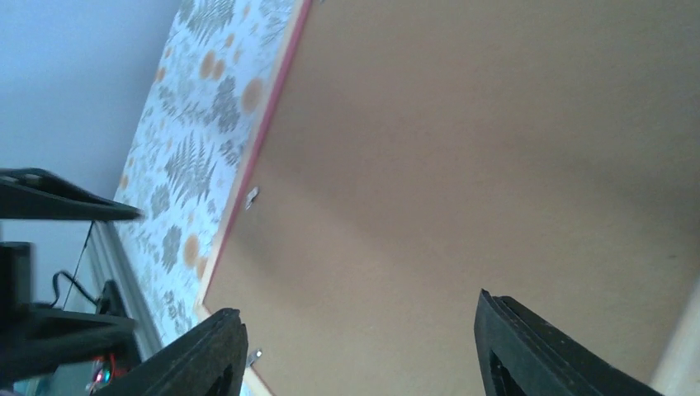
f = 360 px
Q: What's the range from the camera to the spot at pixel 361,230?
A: The z-distance from the camera to the spot at pixel 361,230 is 24.0 cm.
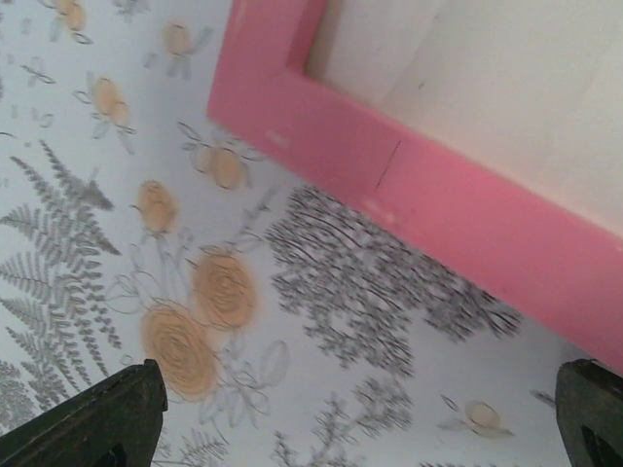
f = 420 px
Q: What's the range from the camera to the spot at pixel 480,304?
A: The z-distance from the camera to the spot at pixel 480,304 is 10.1 cm.
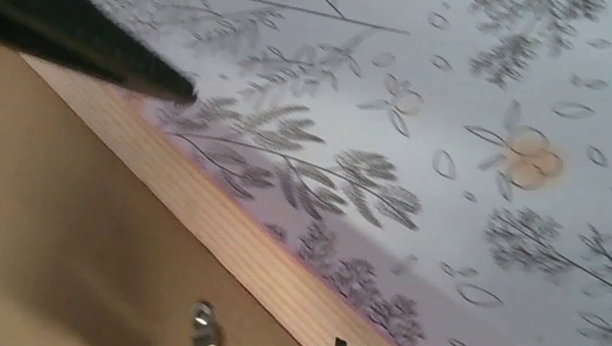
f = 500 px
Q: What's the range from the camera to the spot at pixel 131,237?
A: The z-distance from the camera to the spot at pixel 131,237 is 16.4 cm.
